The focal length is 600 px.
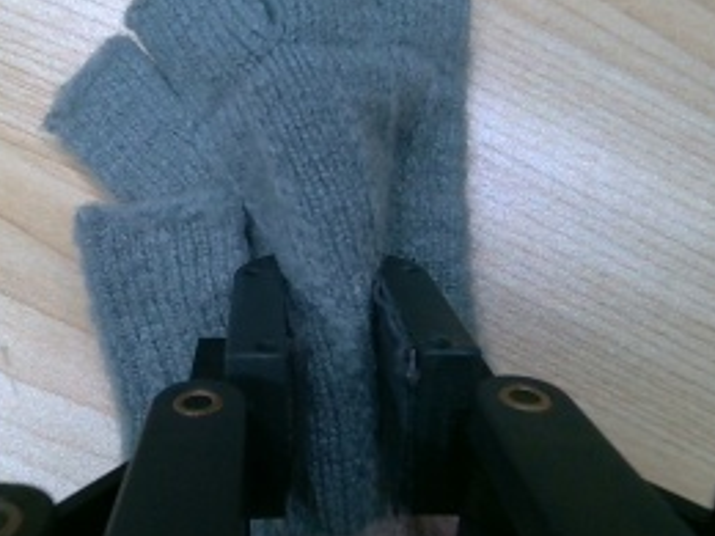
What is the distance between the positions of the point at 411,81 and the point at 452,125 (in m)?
0.012

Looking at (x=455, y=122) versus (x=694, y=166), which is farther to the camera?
(x=694, y=166)

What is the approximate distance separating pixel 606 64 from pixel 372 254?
7.3 cm

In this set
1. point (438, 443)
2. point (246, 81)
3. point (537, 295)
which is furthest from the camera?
point (537, 295)

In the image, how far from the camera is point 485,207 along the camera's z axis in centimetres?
11.9

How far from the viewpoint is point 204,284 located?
9.2 cm

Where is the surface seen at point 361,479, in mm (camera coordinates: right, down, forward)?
(0, 31, 89)

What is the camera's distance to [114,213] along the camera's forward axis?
92mm

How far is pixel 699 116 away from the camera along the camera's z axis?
0.424 feet

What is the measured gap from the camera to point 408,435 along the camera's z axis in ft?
0.248

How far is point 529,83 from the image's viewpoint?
12.7 centimetres

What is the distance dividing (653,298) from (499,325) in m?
0.030

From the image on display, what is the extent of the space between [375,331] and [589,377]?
0.174ft

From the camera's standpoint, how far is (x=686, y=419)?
12.2 cm

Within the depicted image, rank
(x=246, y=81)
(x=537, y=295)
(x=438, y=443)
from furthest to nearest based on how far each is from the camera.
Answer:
1. (x=537, y=295)
2. (x=246, y=81)
3. (x=438, y=443)

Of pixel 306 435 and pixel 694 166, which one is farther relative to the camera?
pixel 694 166

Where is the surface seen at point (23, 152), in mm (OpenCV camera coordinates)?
(-69, -24, 116)

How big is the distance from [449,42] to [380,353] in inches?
2.18

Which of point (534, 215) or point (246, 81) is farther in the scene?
point (534, 215)

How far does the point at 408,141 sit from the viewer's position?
0.326 ft

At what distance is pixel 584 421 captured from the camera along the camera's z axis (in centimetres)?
6.8

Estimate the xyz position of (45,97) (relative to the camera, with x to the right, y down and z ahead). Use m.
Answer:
(-0.065, -0.036, 0.117)

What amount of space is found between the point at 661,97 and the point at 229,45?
0.088 meters
